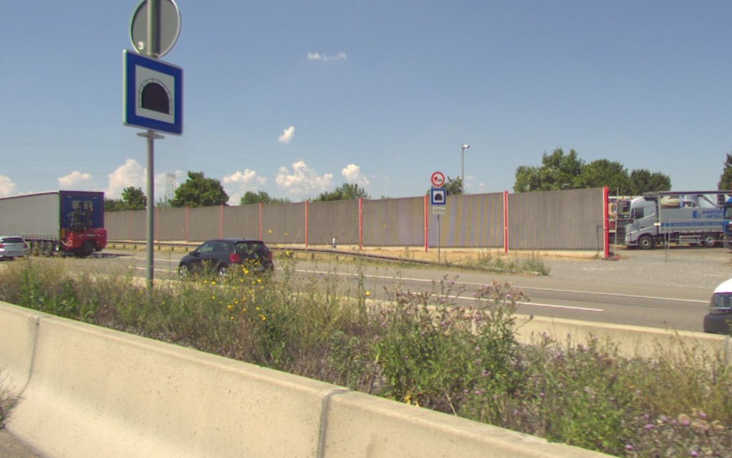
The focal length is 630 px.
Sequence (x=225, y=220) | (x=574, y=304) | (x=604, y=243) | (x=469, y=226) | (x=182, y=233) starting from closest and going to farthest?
(x=574, y=304) < (x=604, y=243) < (x=469, y=226) < (x=225, y=220) < (x=182, y=233)

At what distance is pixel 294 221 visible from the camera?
48.5 meters

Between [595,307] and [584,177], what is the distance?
110ft

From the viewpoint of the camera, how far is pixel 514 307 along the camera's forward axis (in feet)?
43.7

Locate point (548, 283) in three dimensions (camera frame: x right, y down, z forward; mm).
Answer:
(6072, 1761, 20293)

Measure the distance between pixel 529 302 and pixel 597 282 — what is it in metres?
7.71

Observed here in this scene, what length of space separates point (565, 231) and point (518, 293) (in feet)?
52.5

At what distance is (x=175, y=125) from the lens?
25.7 ft

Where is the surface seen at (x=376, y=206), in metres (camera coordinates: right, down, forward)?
(0.83, -1.50, 41.92)

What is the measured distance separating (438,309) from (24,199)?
39.4 m

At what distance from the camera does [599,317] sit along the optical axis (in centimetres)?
1187

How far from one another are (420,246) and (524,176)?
12.7 m

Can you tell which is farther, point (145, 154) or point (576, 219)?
point (576, 219)

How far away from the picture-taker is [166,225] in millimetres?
63479

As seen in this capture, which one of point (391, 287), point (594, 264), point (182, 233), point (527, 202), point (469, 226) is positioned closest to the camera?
point (391, 287)

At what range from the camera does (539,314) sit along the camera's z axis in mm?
12166

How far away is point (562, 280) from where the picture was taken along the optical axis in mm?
21459

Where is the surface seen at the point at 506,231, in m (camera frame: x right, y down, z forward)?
(7.87, 0.16, 34.47)

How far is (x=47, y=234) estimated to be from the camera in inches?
1607

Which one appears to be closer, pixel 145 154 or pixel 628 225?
pixel 145 154

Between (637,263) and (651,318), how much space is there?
17101 mm

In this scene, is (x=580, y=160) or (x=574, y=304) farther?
(x=580, y=160)

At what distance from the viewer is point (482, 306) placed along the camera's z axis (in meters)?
13.6
